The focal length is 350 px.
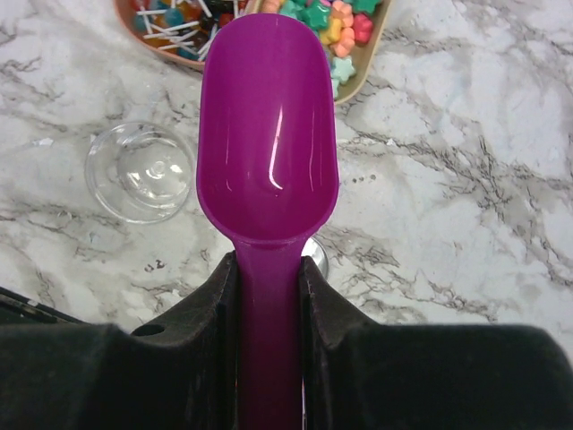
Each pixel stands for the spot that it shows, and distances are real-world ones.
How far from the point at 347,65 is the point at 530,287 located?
324 millimetres

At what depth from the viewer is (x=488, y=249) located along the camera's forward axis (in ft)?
1.254

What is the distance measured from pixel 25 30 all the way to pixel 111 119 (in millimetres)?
95

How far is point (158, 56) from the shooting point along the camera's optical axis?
0.307m

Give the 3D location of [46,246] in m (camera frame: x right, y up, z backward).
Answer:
(-0.237, -0.029, -0.338)

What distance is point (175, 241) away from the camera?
0.348 metres

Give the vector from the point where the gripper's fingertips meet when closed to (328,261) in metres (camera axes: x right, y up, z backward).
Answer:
(0.046, -0.026, -0.218)

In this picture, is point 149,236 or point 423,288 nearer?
point 149,236

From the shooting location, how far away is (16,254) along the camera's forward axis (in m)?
0.337

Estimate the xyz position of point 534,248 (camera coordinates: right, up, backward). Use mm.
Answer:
(273, -35, -388)

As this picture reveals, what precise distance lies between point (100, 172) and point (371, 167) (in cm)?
25.9

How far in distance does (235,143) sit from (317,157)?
3.6cm

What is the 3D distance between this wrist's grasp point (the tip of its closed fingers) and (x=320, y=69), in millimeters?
90

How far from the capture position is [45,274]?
344mm

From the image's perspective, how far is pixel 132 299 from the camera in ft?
1.176

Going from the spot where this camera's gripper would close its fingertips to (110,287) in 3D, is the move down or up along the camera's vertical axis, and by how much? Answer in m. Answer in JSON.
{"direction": "down", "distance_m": 0.051}

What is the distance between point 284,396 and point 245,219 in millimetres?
65

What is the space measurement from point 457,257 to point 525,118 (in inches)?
6.19

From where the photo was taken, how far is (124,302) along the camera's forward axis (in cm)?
35.9

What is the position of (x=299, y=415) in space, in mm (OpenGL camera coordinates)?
(3, -67, -118)

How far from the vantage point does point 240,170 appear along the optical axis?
0.151m

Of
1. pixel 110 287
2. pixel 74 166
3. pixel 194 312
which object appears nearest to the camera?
pixel 194 312

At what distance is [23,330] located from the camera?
0.035 m

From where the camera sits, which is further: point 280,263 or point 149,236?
point 149,236

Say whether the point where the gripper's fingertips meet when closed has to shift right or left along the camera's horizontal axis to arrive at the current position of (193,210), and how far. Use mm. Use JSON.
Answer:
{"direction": "left", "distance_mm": 87}

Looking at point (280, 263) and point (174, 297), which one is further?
point (174, 297)

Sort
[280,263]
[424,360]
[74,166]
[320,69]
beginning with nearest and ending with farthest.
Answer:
[424,360] < [280,263] < [320,69] < [74,166]
